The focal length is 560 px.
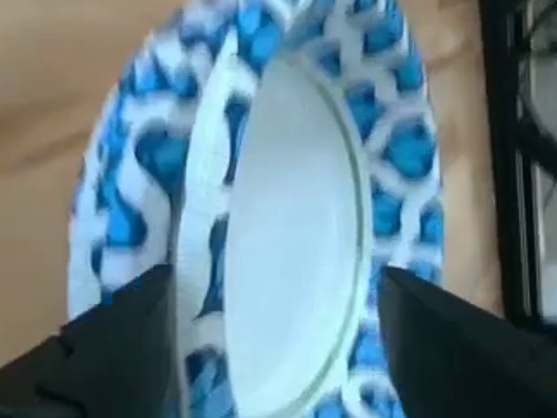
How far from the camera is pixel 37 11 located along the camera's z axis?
16.0 cm

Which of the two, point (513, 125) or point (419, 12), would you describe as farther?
point (513, 125)

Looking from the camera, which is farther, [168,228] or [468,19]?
[468,19]

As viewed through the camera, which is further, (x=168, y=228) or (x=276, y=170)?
(x=276, y=170)

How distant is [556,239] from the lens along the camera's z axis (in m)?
0.628

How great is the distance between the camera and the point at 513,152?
0.530m

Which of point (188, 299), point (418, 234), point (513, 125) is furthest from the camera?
point (513, 125)

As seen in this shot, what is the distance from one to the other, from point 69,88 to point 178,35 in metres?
0.071

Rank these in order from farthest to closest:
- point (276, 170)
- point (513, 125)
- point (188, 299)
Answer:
point (513, 125)
point (276, 170)
point (188, 299)

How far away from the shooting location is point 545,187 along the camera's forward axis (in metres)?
0.582

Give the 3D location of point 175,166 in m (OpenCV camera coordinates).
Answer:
(-0.020, -0.008, 0.107)

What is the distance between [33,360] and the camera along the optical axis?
65 millimetres

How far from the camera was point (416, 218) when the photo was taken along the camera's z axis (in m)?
0.247

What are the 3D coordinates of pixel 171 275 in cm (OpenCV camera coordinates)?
(-1.9, 1.2, 10.0)

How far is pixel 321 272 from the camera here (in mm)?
231

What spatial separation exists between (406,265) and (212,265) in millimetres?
158

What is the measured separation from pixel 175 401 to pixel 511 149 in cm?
49.0

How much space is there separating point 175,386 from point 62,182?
3.67 inches

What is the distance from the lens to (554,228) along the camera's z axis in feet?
2.036

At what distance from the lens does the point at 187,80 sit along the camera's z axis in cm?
11.0

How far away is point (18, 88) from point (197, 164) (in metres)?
0.085

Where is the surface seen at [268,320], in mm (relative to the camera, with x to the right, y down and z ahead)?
(-4, 41, 210)

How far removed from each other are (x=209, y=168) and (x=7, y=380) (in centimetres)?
5.7
